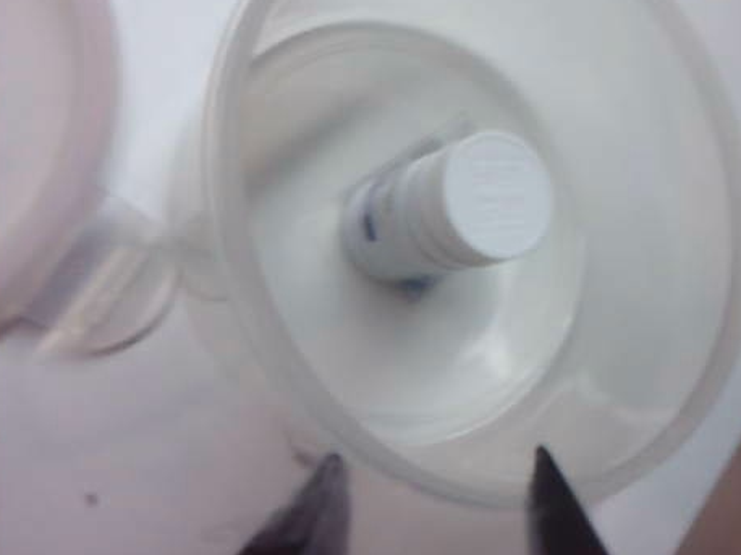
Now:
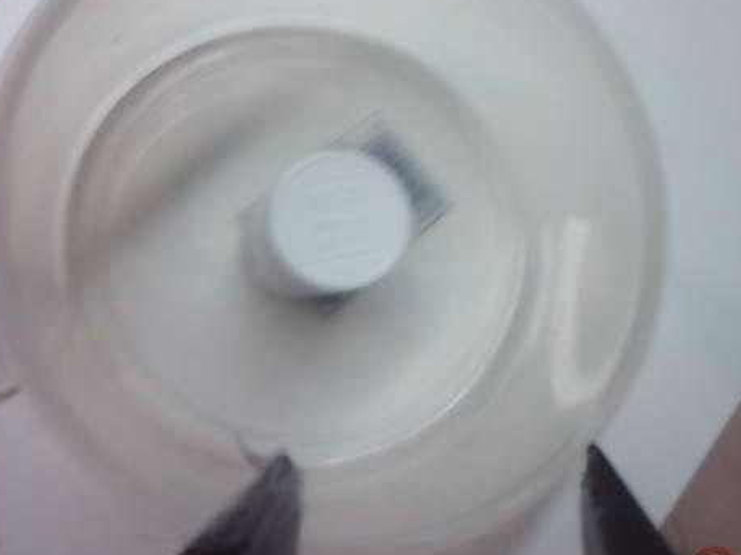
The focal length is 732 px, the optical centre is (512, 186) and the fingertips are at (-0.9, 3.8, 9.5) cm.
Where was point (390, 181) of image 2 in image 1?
[541, 165]
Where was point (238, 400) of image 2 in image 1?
[330, 372]
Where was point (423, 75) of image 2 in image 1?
[503, 87]
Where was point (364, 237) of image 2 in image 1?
[517, 214]
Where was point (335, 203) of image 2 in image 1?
[495, 179]
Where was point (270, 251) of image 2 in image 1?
[437, 216]
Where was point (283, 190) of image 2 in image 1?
[455, 159]
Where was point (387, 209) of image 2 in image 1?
[538, 191]
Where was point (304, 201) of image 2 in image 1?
[471, 172]
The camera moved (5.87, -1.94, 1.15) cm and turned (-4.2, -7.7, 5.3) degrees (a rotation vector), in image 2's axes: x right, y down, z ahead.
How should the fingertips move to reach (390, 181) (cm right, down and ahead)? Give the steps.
Same point in image 1: (541, 165)
Lens distortion: small
Corrected for the turn = (541, 165) rotated by (4.2, 7.7, -5.3) degrees = (636, 103)
Shift in x = 636 - 390 = 246 px
Pixels from centre = 636 - 512 = 124 px
Depth = (focal length * move right - pixels from centre * move ahead) / shift = (732 * 5.87 - 124 * 1.15) / 246 = (4296.84 - 142.6) / 246 = 4154.24 / 246 = 16.9 cm
Right of the camera = (x - centre x) * depth / focal length = (390 - 512) * 16.9 / 732 = -2.8 cm
Down from the camera = (y - centre y) * depth / focal length = (181 - 186) * 16.9 / 732 = -0.1 cm
Offset = (right, down, depth) - fingertips = (-2.8, -0.1, 16.9) - (-0.9, 3.8, 9.5) = (-1.9, -3.9, 7.4) cm
Would the fingertips close on that exact spot? no
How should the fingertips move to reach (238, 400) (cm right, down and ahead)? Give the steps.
Same point in image 1: (330, 372)
Lens distortion: small
Corrected for the turn = (330, 372) rotated by (4.2, 7.7, -5.3) degrees = (448, 323)
Shift in x = 448 - 238 = 210 px
Pixels from centre = 448 - 512 = -64 px
Depth = (focal length * move right - pixels from centre * move ahead) / shift = (732 * 5.87 - (-64) * 1.15) / 210 = (4296.84 - (-73.6)) / 210 = 4370.44 / 210 = 20.8 cm
Right of the camera = (x - centre x) * depth / focal length = (238 - 512) * 20.8 / 732 = -7.8 cm
Down from the camera = (y - centre y) * depth / focal length = (400 - 186) * 20.8 / 732 = 6.1 cm
Offset = (right, down, depth) - fingertips = (-7.8, 6.1, 20.8) - (-0.9, 3.8, 9.5) = (-6.9, 2.3, 11.3) cm
Would the fingertips close on that exact spot? no
